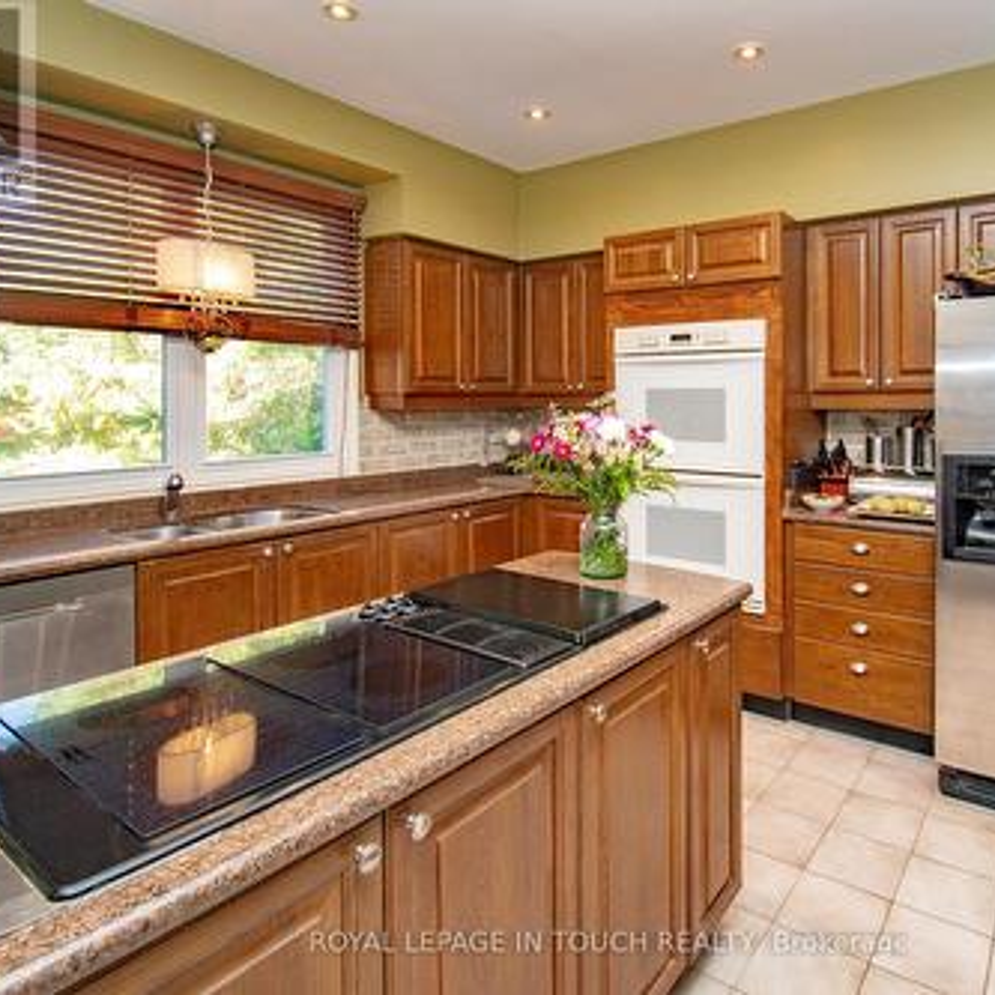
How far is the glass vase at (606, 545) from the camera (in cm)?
196.3
